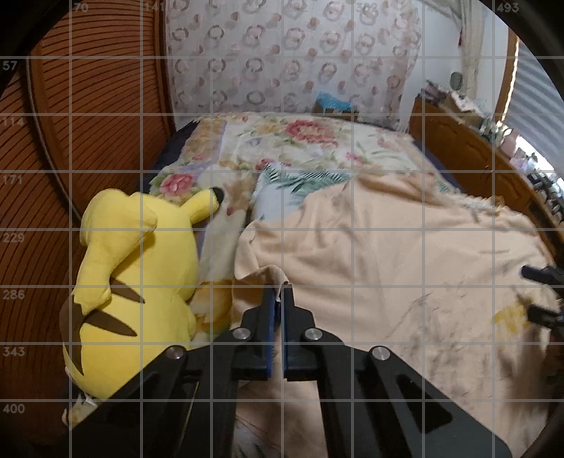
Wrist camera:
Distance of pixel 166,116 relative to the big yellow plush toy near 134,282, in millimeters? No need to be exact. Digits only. 951
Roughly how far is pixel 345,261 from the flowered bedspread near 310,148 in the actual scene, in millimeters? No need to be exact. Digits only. 823
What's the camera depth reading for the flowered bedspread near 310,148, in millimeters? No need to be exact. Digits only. 891
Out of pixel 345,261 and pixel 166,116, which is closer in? pixel 345,261
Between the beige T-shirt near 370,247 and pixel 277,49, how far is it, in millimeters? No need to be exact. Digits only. 1889
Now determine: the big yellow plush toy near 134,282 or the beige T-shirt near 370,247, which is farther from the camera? big yellow plush toy
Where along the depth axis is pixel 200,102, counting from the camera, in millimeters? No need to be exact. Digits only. 1593
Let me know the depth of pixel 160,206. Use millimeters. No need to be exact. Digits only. 349
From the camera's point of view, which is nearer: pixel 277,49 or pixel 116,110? pixel 116,110
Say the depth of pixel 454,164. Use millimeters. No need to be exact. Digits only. 1265
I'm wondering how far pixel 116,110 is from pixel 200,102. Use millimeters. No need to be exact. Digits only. 1368
